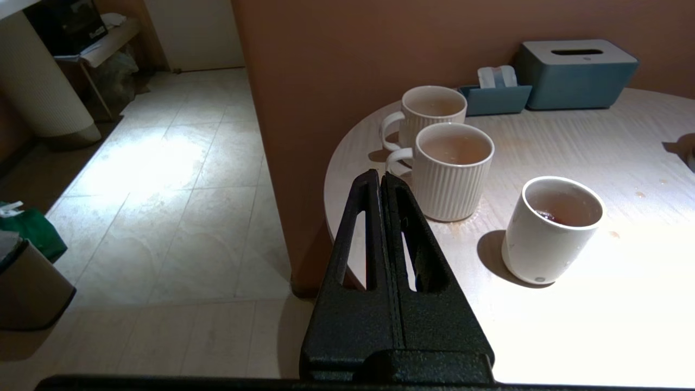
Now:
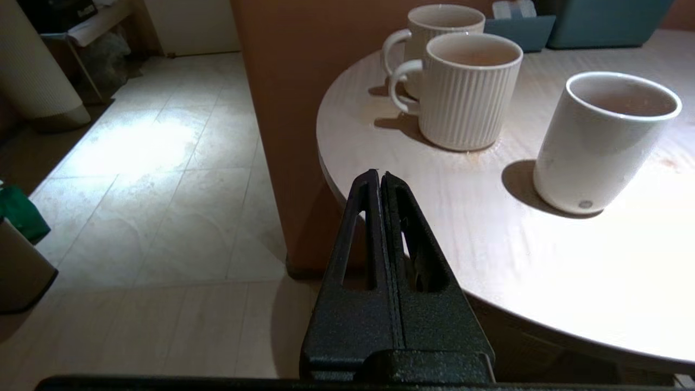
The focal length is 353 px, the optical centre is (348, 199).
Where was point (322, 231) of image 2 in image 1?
[324, 255]
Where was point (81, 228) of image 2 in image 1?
[96, 246]
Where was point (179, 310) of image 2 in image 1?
[192, 327]
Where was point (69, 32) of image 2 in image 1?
[82, 54]
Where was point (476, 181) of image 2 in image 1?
[457, 249]
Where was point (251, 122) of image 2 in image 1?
[255, 140]
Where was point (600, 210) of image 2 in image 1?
[552, 282]
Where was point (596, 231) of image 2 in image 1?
[548, 299]
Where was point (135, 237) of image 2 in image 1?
[147, 255]
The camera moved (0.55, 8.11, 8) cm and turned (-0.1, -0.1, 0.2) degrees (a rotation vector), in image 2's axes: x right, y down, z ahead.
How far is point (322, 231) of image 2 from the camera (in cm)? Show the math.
Same point in image 1: (324, 255)
Lens distortion: small
Corrected for the turn = (324, 255) rotated by (0.1, 0.1, -0.2) degrees = (325, 254)
Disparity in y = 254 - 231 = 23 px
Pixels from centre = 254 - 199 = 55 px
Depth = (focal length * move down - pixels from centre * move ahead) / disparity = (353 * 8.11 - 55 * 8) / 23 = (2862.83 - 440) / 23 = 2422.83 / 23 = 105.3 cm
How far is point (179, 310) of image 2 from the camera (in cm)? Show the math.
Same point in image 1: (192, 327)
Lens distortion: small
Corrected for the turn = (192, 327) rotated by (0.1, 0.1, -0.2) degrees = (193, 327)
Disparity in y = 327 - 310 = 17 px
Pixels from centre = 327 - 199 = 128 px
Depth = (focal length * move down - pixels from centre * move ahead) / disparity = (353 * 8.11 - 128 * 8) / 17 = (2862.83 - 1024) / 17 = 1838.83 / 17 = 108.2 cm
